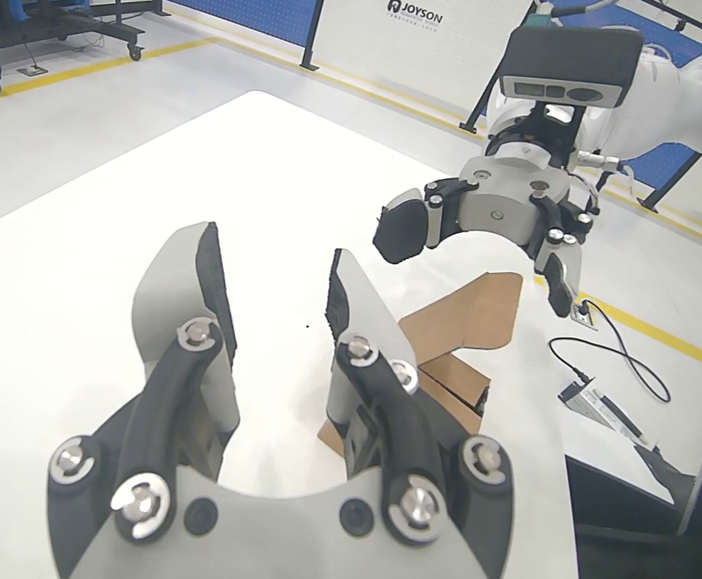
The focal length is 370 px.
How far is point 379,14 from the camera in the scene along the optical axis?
2.551 meters

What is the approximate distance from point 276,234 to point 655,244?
2907mm

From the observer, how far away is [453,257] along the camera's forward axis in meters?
0.558

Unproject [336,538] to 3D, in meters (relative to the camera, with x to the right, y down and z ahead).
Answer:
(-0.002, 0.039, 0.059)

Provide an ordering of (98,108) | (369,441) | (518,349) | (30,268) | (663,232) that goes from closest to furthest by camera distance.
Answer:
(369,441) → (30,268) → (518,349) → (98,108) → (663,232)

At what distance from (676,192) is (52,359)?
3958 mm

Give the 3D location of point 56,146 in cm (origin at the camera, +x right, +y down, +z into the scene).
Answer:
(-121.3, -59.1, 126.8)

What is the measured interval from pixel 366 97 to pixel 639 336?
2268 mm

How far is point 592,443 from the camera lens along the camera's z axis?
760mm

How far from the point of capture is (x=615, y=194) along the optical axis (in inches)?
116.81

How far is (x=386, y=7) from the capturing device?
8.245 feet

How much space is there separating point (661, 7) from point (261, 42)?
2836 millimetres

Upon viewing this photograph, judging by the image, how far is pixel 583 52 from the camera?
0.200 meters

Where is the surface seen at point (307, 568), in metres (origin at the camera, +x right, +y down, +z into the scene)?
(-0.006, 0.041, 0.055)

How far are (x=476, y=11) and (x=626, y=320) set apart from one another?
2125 mm

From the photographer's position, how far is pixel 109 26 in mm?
1901

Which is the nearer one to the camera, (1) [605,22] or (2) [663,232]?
(1) [605,22]

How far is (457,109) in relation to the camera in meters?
2.900

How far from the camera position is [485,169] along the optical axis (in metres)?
0.287

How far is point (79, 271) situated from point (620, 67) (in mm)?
416

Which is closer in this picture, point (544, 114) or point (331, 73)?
point (544, 114)

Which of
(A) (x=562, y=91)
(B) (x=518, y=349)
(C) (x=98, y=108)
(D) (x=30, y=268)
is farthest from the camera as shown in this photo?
(C) (x=98, y=108)

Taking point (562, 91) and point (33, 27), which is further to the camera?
point (33, 27)
